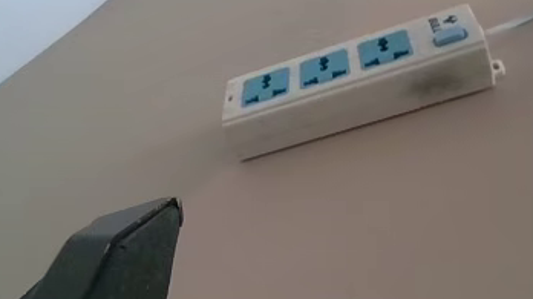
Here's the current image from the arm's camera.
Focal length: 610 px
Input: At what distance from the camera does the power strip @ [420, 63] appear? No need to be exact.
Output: Approximately 38 cm.
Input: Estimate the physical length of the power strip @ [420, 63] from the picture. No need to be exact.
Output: Approximately 17 cm.
